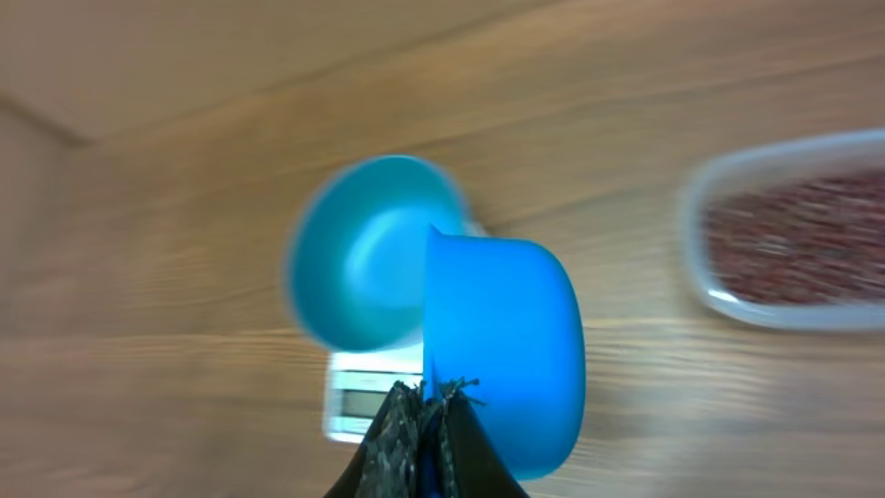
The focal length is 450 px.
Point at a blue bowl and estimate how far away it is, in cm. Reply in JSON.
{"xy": [354, 275], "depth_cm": 43.0}
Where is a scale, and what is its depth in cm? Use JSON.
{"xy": [364, 374], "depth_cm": 41.2}
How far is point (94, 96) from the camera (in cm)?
72.3
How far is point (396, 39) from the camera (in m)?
0.582
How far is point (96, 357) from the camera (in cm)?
61.4
